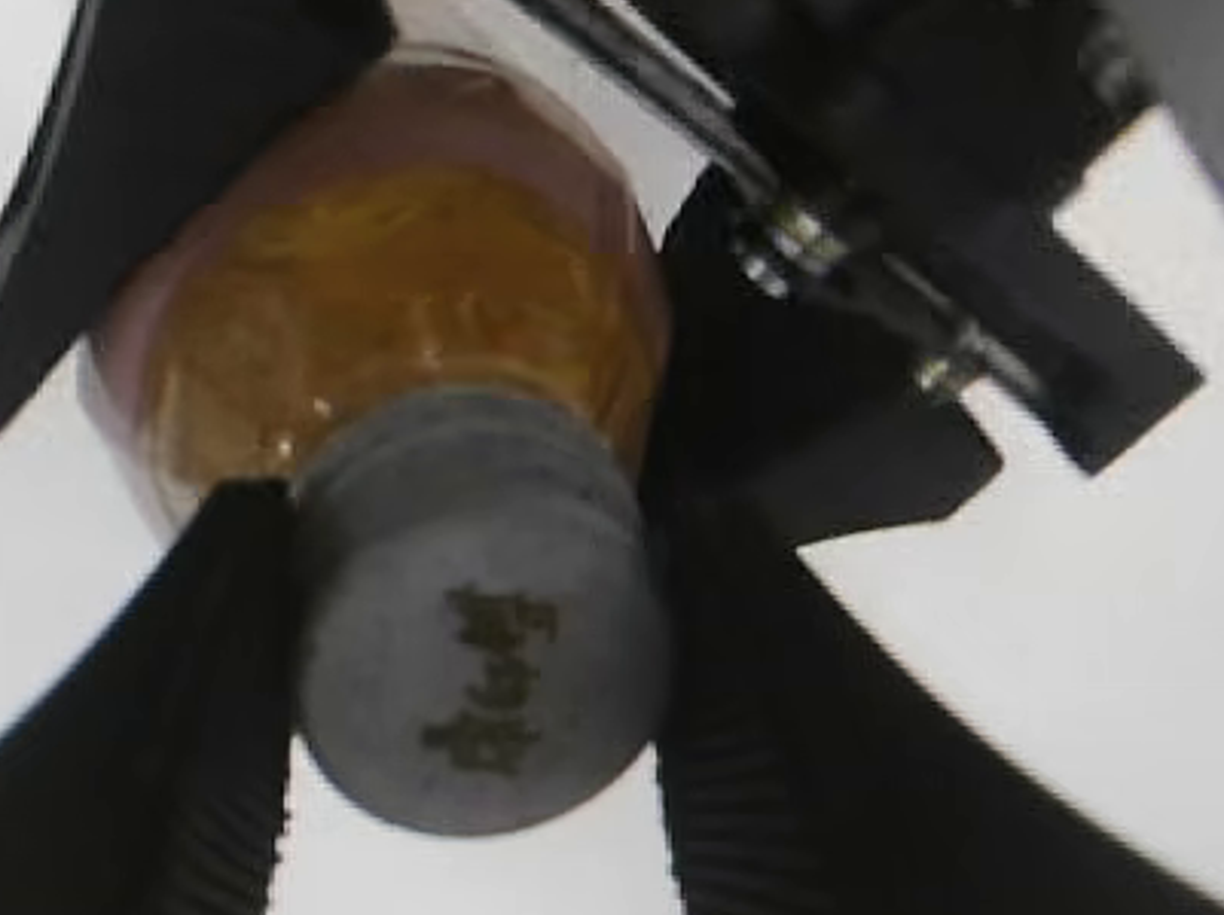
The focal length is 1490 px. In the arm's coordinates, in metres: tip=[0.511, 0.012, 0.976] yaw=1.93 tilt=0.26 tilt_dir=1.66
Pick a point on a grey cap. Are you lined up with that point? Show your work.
Grey cap: at (483, 654)
Where the gripper would land: (484, 608)
Offset right in the picture ≈ -0.004 m
Offset up in the picture ≈ 0.010 m (measured parallel to the ground, though from here the point appears below the landing spot)
Picture right, in the arm's axes = (cos(yaw), sin(yaw)) = (cos(1.93), sin(1.93)) = (-0.352, 0.936)
Picture up, in the arm's axes = (-sin(yaw), cos(yaw)) = (-0.936, -0.352)
Move = offset right * picture right + offset up * picture up = -0.004 * (-0.352, 0.936) + 0.010 * (-0.936, -0.352) = (-0.008, -0.007) m
Target = tip + move = (0.511, 0.012) + (-0.008, -0.007) = (0.503, 0.005) m
Length of the move = sqrt((-0.008)^2 + (-0.007)^2) = 0.011 m
Lined up (within 0.02 m)? 0.011 < 0.02, so yes
